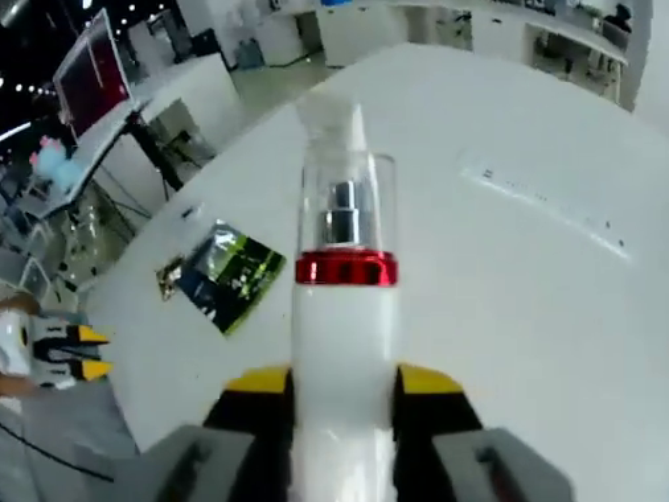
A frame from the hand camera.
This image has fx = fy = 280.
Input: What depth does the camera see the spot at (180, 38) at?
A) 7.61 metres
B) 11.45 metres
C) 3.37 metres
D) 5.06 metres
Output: C
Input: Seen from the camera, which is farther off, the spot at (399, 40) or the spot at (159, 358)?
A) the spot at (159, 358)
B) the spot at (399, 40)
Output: B
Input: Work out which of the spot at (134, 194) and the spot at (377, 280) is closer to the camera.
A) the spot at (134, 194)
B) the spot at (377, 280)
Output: B
